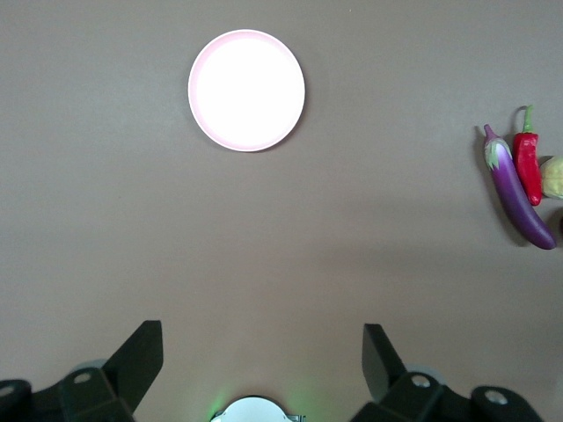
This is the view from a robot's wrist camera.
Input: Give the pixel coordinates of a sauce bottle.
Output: not in frame
